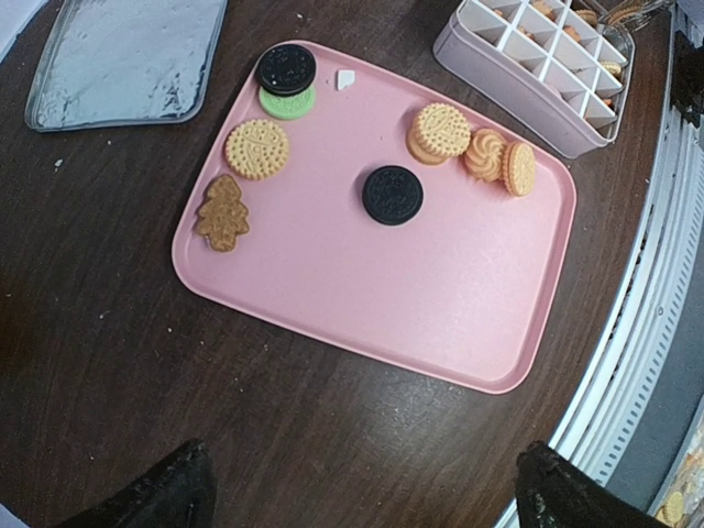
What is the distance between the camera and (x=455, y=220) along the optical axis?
293mm

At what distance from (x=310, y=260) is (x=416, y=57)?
20.6cm

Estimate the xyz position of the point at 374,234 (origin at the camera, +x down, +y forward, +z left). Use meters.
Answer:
(-0.031, 0.281, -0.010)

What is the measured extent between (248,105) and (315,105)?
0.054 m

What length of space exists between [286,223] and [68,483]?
32.0 cm

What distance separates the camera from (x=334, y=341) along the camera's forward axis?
10.56 inches

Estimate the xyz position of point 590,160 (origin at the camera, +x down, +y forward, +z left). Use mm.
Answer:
(-121, 325, -239)

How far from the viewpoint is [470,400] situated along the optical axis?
296 millimetres

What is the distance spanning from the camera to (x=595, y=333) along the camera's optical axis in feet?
1.054

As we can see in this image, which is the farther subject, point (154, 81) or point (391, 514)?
point (391, 514)

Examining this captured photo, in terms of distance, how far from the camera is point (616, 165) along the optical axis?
0.332m

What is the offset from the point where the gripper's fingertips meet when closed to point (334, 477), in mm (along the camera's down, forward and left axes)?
(115, 182, 23)

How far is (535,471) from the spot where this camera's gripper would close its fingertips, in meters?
0.046

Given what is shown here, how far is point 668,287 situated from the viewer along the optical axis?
1.122ft

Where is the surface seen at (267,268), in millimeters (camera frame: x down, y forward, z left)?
(-5, 267, 69)

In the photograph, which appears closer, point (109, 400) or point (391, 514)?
point (109, 400)

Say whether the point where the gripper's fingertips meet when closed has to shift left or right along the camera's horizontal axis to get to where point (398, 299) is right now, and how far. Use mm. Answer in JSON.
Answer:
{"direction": "right", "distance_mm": 27}

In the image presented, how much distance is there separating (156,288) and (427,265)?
8.35 inches

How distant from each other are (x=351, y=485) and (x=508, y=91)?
36.6cm

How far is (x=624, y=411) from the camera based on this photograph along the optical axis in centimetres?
32.8

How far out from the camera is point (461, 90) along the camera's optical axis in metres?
0.300

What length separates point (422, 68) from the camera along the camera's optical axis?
0.965 feet

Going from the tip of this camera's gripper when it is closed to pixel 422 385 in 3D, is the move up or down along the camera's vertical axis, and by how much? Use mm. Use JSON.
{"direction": "down", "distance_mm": 36}

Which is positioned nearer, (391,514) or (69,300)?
(69,300)

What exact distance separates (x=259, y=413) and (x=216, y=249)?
0.423ft
